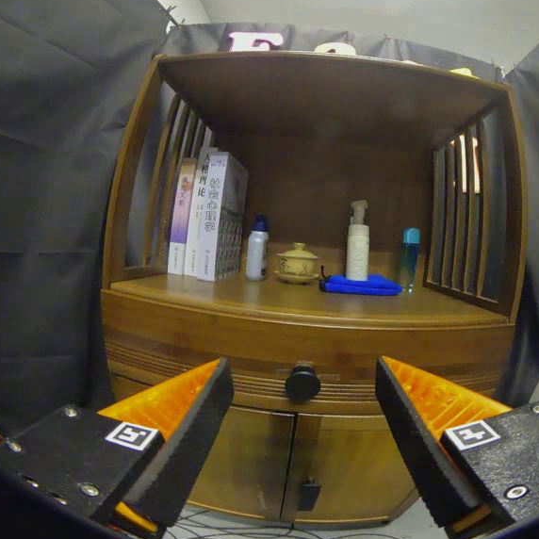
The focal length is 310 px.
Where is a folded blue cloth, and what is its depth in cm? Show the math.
Pixel: (361, 285)
Edges: (319, 285), (400, 285)
Size in pixels = 400 - 319 = 81 px
Actual size ≈ 14.6 cm
Distance from the camera = focal length * actual size / size in pixels = 310 * 14.6 / 81 = 55.9 cm
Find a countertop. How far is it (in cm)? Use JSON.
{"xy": [257, 300], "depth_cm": 40.8}
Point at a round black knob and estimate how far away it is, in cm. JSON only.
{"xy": [302, 382], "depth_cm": 28.5}
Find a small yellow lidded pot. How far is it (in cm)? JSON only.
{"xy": [298, 264], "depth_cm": 58.0}
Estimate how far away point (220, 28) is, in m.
1.33
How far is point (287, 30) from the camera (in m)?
1.36
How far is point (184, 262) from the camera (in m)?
0.53
